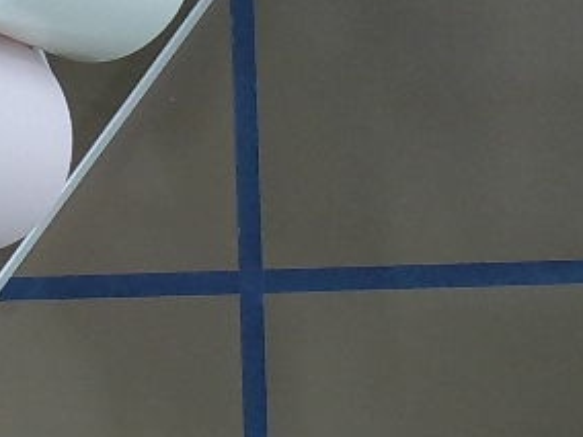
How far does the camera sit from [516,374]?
404 mm

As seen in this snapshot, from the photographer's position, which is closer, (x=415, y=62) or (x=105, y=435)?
(x=105, y=435)

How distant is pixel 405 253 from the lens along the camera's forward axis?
0.41 meters

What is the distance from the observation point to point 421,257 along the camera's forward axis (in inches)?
16.07

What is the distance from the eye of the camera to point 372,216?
0.41 metres

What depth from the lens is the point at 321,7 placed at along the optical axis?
0.42 metres

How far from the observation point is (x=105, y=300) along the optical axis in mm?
395

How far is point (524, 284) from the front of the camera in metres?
0.41

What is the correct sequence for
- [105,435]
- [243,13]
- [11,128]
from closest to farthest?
[11,128] → [105,435] → [243,13]

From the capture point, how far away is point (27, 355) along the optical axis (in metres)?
0.39

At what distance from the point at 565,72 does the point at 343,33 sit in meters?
0.09

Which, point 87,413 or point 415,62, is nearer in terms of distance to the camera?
point 87,413

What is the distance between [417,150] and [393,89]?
1.11 inches

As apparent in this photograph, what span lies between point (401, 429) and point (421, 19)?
0.568 feet

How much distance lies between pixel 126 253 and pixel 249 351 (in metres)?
0.07

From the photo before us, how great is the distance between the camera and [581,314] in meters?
0.41

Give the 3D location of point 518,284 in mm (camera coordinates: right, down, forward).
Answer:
(93, 28, 410)

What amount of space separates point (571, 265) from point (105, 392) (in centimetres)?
20.1

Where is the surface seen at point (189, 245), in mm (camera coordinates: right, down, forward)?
(-43, 11, 401)

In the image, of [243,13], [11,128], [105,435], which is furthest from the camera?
[243,13]

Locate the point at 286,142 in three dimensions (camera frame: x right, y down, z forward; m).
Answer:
(-0.003, -0.032, 0.411)

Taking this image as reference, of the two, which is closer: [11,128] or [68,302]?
[11,128]

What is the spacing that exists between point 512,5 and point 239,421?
0.688 feet
